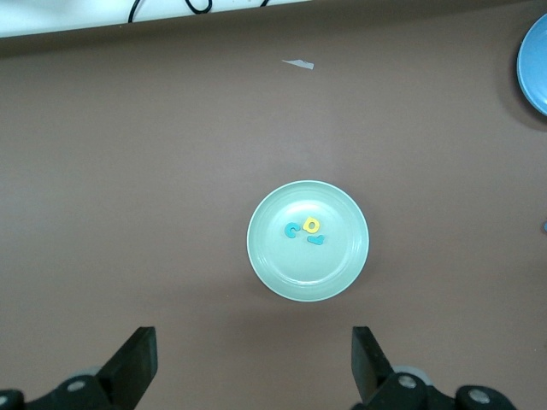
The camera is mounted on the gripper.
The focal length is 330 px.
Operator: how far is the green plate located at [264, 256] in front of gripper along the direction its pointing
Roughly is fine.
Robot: 0.39 m from the fingertips.
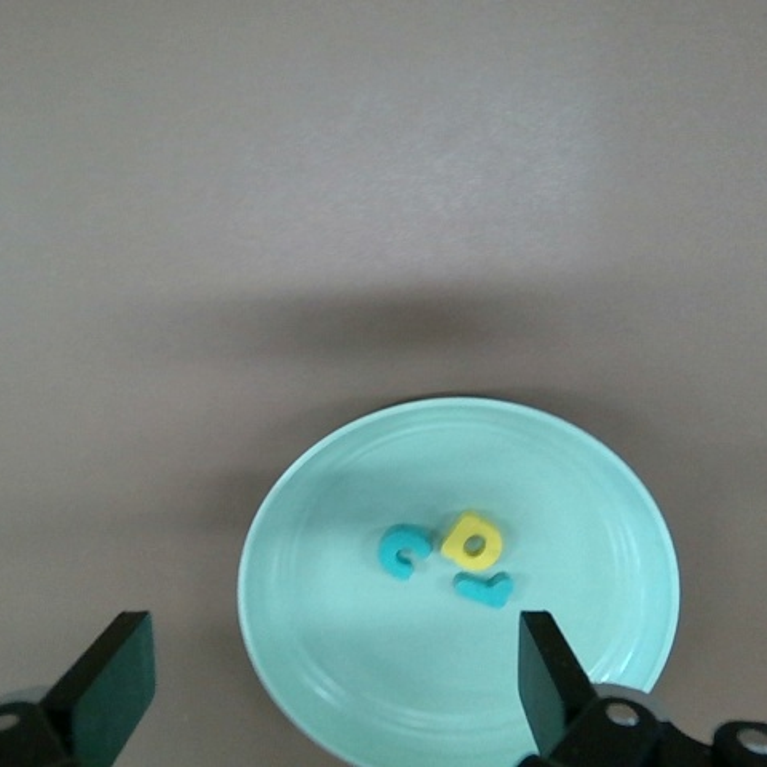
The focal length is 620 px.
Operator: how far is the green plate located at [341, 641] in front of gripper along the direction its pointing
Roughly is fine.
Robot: 0.14 m from the fingertips.
